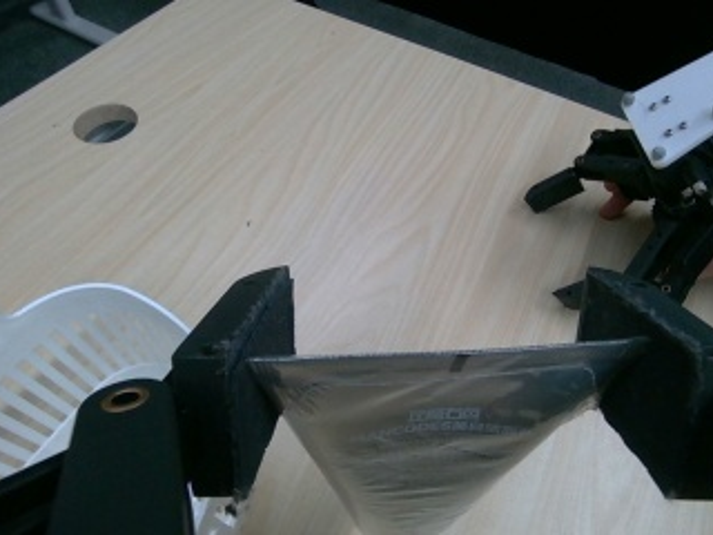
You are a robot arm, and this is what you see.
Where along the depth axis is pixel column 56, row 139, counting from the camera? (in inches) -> 16.0 in.
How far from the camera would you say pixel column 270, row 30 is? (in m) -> 0.499 m.
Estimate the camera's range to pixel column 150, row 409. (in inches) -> 2.6 in.
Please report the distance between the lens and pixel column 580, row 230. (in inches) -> 14.3 in.
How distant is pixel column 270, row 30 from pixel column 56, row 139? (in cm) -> 22.7 cm.
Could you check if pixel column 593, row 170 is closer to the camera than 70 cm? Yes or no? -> Yes.
